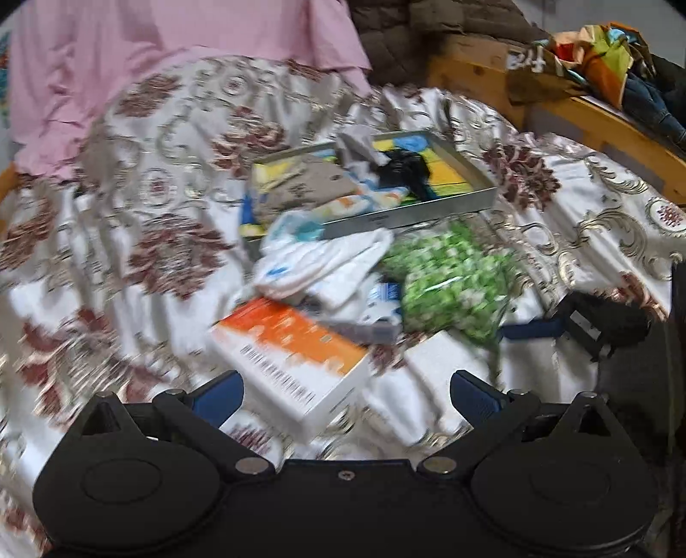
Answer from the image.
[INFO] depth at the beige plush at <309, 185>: 411mm.
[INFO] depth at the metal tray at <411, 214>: 401mm.
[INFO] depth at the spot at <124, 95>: 511mm.
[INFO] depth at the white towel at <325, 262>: 280mm.
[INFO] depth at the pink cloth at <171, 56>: 556mm.
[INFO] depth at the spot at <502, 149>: 479mm.
